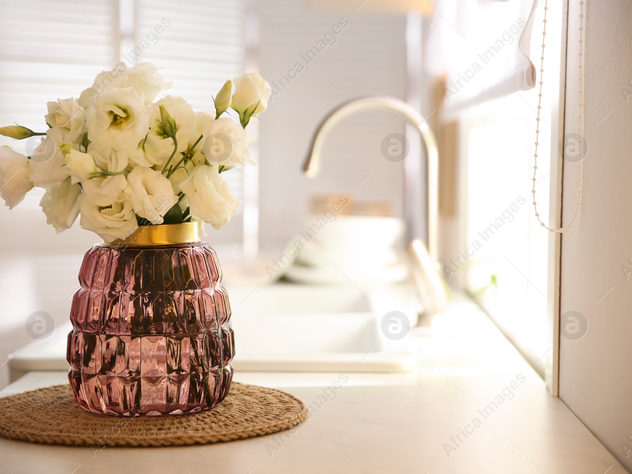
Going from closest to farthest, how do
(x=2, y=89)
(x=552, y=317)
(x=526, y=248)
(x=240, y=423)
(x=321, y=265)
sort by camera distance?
(x=240, y=423) → (x=552, y=317) → (x=526, y=248) → (x=321, y=265) → (x=2, y=89)

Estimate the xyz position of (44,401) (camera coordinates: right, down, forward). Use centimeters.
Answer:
(-34, 20, 73)

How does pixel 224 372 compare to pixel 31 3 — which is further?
pixel 31 3

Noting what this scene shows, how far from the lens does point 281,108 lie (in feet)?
8.84

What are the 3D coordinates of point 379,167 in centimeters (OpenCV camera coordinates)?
(28, -31, 266)

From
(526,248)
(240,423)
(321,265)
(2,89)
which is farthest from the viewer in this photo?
(2,89)

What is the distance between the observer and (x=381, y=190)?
2673 mm

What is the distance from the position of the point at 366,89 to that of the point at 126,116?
86.0 inches

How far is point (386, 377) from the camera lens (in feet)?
2.89

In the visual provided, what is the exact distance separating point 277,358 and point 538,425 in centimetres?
38

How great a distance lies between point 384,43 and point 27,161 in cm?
227

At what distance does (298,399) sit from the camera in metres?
0.76

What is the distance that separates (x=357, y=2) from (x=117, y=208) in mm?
1248

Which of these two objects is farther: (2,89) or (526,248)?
(2,89)

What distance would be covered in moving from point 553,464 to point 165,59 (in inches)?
91.6

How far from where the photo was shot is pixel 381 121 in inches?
105

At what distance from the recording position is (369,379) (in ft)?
2.85

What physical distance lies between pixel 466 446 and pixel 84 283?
46 centimetres

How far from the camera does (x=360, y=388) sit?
83 centimetres

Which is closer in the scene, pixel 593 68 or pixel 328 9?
pixel 593 68

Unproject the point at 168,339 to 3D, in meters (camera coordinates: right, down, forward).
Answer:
(-0.16, 0.11, 0.66)

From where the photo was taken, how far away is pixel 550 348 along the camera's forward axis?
793mm

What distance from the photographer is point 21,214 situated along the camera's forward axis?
2309 millimetres
